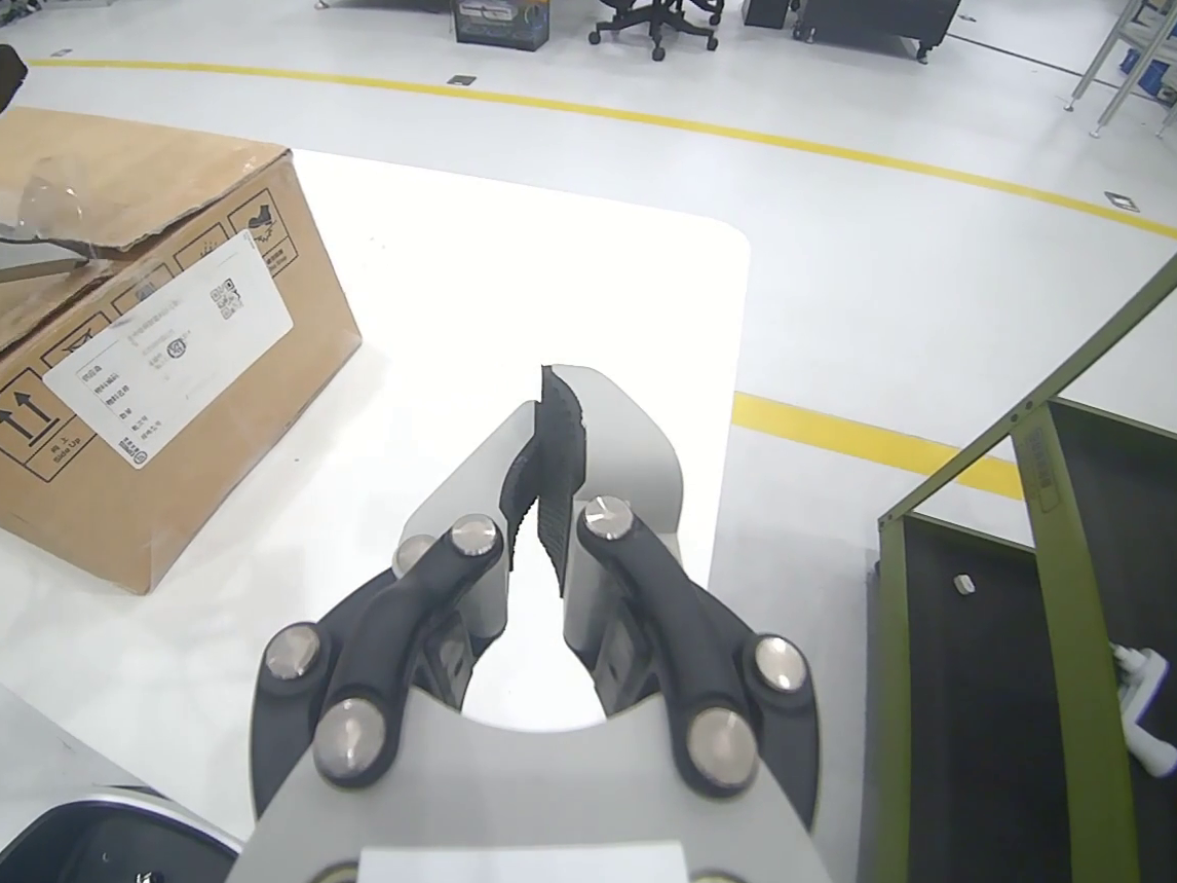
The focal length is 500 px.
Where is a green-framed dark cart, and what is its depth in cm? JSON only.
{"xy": [1015, 832], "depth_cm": 58.8}
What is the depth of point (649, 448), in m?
0.109
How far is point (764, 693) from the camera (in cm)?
6.7
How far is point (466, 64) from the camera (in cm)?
242.8
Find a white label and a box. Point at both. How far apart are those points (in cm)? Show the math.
White label: pixel (148, 372), depth ≈ 26.0 cm
Box: pixel (221, 311), depth ≈ 29.0 cm
Offset across the image ≈ 4.3 cm
Depth offset = 29.0 − 26.0 = 3.0 cm
Straight-line distance = √(offset across the image² + depth offset²) = √(4.3² + 3.0²) = 5.2 cm
